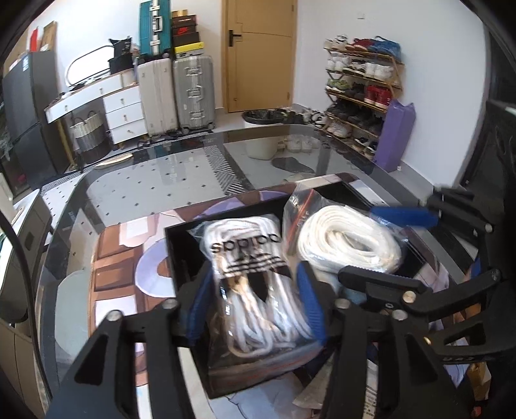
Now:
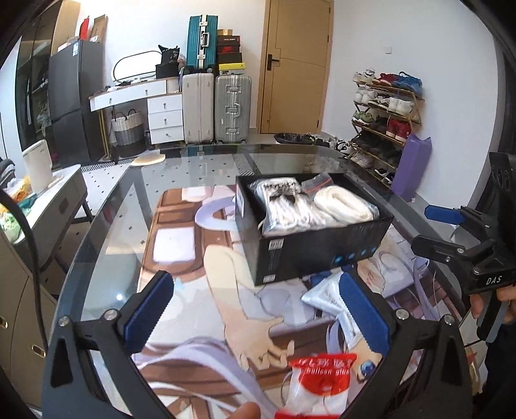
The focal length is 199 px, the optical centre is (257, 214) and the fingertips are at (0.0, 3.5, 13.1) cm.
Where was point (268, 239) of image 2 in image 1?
[216, 381]
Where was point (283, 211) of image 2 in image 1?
[245, 322]
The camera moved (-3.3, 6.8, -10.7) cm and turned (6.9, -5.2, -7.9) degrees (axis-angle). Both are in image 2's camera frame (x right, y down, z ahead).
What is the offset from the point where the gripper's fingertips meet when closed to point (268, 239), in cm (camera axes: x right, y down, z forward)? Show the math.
Match in image 1: (216, 381)
Lens distortion: too large to triangulate
Estimated depth ~ 16.4 cm
Right of the camera = (x - centre x) * depth / focal length = (268 - 257) * 16.4 / 199 = 0.9 cm
Down from the camera = (y - centre y) * depth / focal length = (239 - 214) * 16.4 / 199 = 2.1 cm
Offset = (right, down, depth) - fingertips = (0.9, 2.1, 16.4) - (0.0, 3.5, 13.1) = (0.9, -1.4, 3.3) cm
Would closing now pinch that exact spot? no
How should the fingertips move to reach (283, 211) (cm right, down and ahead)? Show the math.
Match in image 1: (245, 322)
Lens distortion: large, but it mostly cancels out here
Corrected for the turn = (245, 322) rotated by (-6.9, 5.2, 7.9) degrees = (245, 353)
Disparity in y = 353 - 211 = 142 px
Pixels from centre = 353 - 214 = 139 px
Depth = (focal length * move down - pixels from centre * move ahead) / disparity = (199 * 6.8 - 139 * (-10.7)) / 142 = (1353.2 - (-1487.3)) / 142 = 2840.5 / 142 = 20.0 cm
Right of the camera = (x - centre x) * depth / focal length = (283 - 257) * 20.0 / 199 = 2.6 cm
Down from the camera = (y - centre y) * depth / focal length = (211 - 214) * 20.0 / 199 = -0.3 cm
Offset = (right, down, depth) - fingertips = (2.6, -0.3, 20.0) - (0.0, 3.5, 13.1) = (2.6, -3.8, 6.9) cm
Would closing now pinch that exact spot? no
